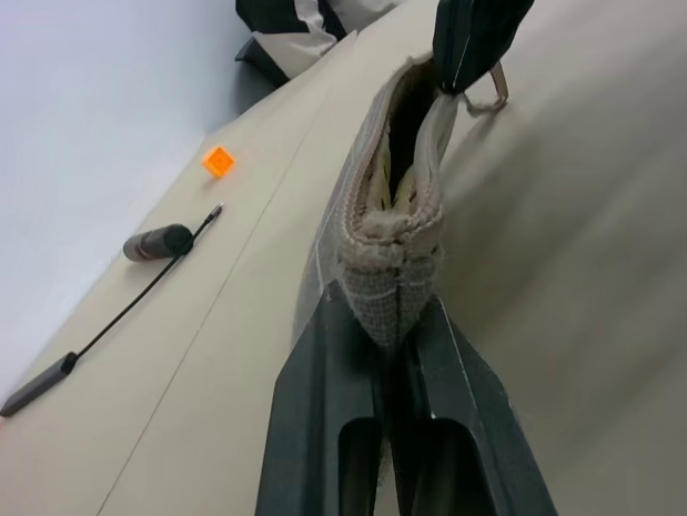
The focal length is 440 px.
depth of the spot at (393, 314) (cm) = 7
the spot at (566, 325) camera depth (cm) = 14
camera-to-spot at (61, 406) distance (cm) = 39
